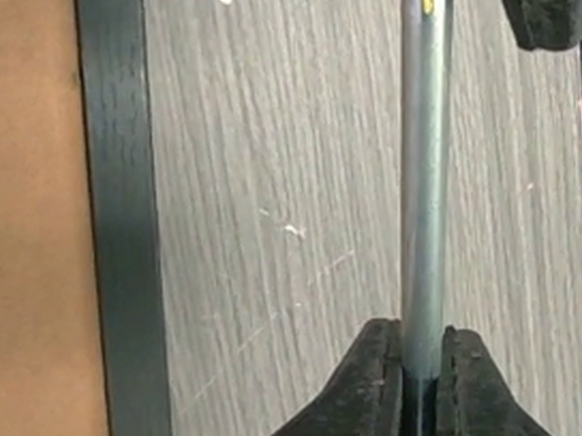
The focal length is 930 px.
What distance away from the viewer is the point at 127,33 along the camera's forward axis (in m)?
0.273

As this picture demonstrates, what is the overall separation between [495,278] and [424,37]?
25.7 centimetres

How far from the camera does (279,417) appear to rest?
0.326 m

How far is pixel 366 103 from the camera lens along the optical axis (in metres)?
0.317

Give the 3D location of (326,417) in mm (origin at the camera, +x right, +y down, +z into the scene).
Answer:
(4, 22, 101)

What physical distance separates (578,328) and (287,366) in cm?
11.6

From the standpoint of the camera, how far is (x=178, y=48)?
0.989 ft

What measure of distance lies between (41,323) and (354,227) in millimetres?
106

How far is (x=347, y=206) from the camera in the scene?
32.1 cm

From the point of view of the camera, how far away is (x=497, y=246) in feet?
1.104

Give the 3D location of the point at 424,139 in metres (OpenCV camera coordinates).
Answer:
(0.015, -0.009, 0.101)

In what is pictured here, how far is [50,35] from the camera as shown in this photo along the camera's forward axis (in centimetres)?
27.4

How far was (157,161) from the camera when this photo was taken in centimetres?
30.5

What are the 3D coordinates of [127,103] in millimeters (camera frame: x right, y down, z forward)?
(-45, -33, 275)

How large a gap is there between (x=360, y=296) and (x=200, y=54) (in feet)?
0.323

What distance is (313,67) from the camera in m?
0.311
